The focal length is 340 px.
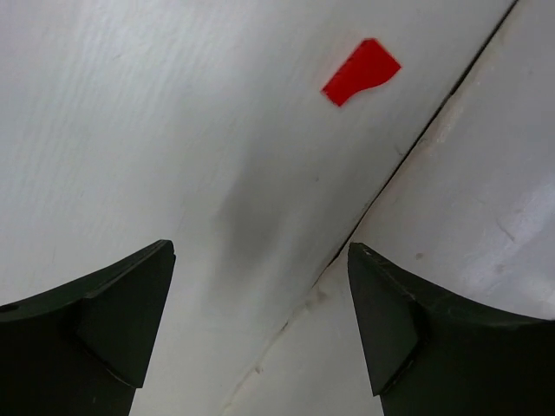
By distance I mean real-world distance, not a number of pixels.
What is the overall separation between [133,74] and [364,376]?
0.252m

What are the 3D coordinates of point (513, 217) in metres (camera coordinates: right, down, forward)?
(0.144, 0.003, 0.200)

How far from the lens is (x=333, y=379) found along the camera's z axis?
0.834 ft

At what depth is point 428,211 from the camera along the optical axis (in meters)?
0.197

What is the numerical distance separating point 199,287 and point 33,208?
107 mm

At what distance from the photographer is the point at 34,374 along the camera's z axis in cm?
6.4

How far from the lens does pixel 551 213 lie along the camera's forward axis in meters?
0.199

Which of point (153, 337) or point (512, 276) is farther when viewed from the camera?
point (512, 276)

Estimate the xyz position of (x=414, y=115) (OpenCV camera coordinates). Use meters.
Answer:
(0.076, -0.050, 0.178)

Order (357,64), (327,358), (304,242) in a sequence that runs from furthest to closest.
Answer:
(327,358)
(304,242)
(357,64)

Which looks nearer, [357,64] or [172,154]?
[357,64]

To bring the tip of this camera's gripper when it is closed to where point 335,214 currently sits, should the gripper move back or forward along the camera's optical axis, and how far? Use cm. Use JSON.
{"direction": "forward", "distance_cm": 5.2}

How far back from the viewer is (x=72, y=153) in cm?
18.2

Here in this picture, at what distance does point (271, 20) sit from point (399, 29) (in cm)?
6.1

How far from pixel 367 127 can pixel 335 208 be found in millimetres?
49

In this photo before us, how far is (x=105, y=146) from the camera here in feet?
0.593

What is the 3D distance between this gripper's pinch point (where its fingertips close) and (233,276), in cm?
7.5

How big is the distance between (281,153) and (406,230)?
8.8cm

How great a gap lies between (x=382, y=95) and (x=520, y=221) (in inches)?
4.57

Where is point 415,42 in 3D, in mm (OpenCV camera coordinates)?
(70, -82, 163)

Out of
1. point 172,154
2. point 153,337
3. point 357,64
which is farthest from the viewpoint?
point 172,154

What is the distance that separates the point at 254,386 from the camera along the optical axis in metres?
0.257

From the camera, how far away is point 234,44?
16.2cm

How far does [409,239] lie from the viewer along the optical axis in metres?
0.205

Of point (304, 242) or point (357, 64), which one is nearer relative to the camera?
point (357, 64)

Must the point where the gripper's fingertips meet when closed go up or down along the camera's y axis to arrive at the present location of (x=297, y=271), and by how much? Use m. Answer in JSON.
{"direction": "down", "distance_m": 0.022}

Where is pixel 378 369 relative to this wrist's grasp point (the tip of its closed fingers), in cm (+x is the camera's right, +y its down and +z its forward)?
(3.9, 3.3, -4.3)
